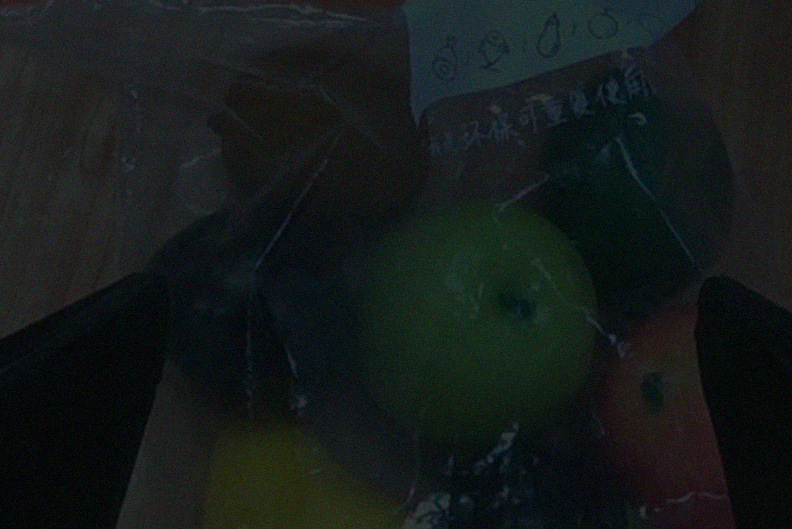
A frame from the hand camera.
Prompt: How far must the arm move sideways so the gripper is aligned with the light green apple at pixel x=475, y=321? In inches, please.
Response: right: 0.3 inches

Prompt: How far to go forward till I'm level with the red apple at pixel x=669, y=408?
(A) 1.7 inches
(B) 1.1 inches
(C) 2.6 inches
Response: A

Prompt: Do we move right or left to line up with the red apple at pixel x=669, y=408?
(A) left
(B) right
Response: B

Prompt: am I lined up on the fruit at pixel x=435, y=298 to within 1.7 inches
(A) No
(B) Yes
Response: A

